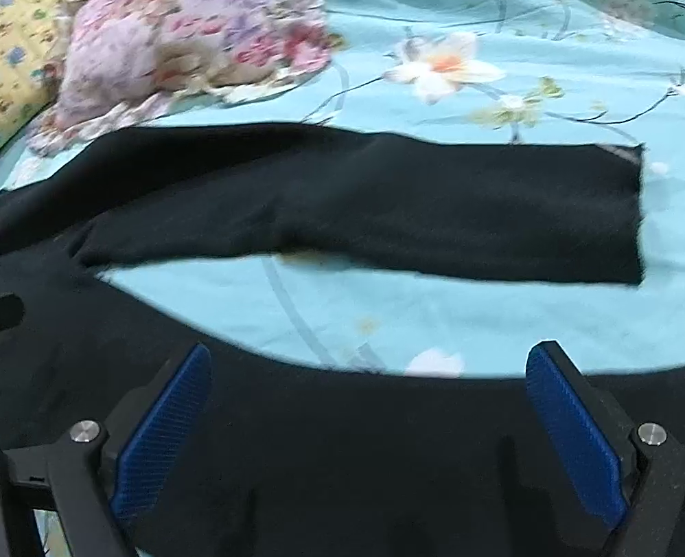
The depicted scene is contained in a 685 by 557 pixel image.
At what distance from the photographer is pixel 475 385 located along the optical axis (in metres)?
0.16

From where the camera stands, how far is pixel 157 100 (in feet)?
1.40

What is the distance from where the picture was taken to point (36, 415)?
0.686ft

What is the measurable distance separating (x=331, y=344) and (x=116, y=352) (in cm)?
13.0

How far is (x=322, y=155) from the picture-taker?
0.28m

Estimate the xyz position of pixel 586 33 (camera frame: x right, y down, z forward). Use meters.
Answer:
(0.237, -0.234, 0.310)

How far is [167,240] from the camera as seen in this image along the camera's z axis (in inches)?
10.78

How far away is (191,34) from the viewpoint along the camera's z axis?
38.9 centimetres

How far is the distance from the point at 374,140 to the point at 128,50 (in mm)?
354

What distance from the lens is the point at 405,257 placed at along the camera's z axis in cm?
21.7

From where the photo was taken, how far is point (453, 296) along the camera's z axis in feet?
0.67

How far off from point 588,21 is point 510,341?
35.6 cm

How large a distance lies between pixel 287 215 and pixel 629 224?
0.18 m

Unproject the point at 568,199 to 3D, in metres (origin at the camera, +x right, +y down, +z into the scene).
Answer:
(0.116, -0.039, 0.193)

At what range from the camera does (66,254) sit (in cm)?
29.6

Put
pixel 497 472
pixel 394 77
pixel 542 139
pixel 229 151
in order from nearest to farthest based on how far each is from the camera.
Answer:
pixel 497 472
pixel 542 139
pixel 229 151
pixel 394 77

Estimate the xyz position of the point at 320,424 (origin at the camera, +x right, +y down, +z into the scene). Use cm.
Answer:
(-1.0, 6.1, 17.1)

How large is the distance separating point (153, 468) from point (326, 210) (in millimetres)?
174

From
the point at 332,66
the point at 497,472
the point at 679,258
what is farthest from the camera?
the point at 332,66

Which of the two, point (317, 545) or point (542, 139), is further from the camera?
point (542, 139)

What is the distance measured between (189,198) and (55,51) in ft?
1.56

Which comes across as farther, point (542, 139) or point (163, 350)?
point (542, 139)

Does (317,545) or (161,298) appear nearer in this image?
(317,545)
